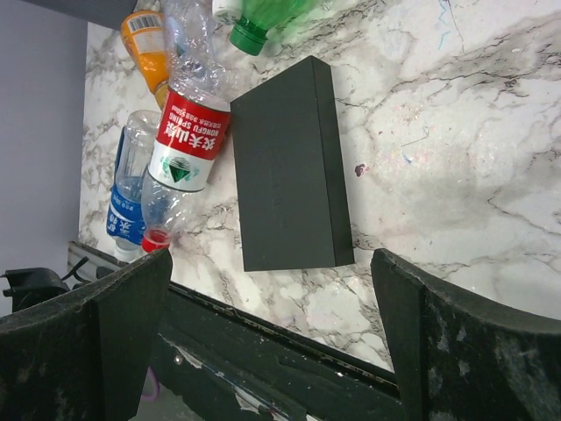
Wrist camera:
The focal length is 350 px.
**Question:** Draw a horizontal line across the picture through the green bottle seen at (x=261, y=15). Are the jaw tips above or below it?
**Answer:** below

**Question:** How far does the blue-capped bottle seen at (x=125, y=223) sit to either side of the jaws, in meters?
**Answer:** left: 0.19

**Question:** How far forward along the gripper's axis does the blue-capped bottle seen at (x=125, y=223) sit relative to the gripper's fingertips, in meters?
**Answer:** 0.18

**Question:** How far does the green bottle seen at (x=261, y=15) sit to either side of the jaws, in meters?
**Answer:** left: 0.01

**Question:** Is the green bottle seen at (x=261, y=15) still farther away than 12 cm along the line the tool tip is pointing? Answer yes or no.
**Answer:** yes

